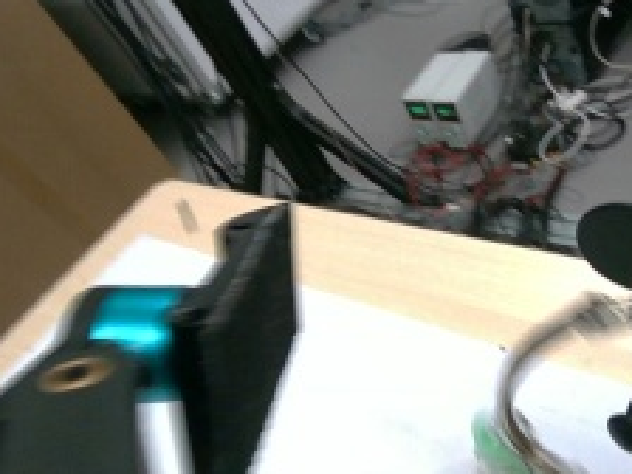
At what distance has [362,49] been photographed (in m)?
2.163

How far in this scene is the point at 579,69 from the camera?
56.09 inches

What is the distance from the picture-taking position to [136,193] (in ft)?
6.644

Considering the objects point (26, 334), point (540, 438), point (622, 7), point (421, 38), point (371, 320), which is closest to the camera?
point (540, 438)

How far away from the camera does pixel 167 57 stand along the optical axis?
1.913 metres

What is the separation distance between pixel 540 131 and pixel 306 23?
1.254m

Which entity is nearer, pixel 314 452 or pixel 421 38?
pixel 314 452

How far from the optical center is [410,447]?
1.017 feet

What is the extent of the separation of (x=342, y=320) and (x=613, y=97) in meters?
1.229

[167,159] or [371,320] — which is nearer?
[371,320]

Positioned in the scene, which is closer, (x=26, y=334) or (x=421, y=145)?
(x=26, y=334)

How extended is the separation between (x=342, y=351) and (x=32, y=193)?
5.425ft

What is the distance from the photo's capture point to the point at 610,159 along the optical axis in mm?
1261

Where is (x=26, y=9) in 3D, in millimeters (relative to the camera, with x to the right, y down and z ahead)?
(-742, -594, 1704)

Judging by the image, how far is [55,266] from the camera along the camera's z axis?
190.5cm

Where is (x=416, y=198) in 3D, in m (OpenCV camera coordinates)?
(0.246, -0.092, 1.465)

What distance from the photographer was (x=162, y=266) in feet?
1.781

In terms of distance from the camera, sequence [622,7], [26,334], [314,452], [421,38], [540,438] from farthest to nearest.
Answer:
[421,38], [622,7], [26,334], [314,452], [540,438]

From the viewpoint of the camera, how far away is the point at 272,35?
221.3 cm

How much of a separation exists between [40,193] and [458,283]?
168.7 centimetres

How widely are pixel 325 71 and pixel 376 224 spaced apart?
179.8 cm

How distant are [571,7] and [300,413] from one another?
1280mm

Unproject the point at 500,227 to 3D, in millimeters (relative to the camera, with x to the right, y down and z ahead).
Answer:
(398, -21, 1275)
